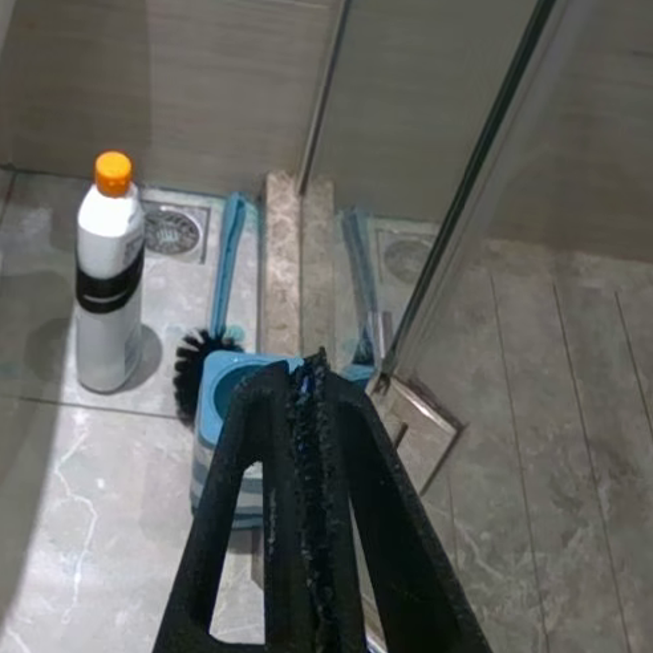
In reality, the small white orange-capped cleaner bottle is 64 mm wide.
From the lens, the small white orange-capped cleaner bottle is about 794 mm away.
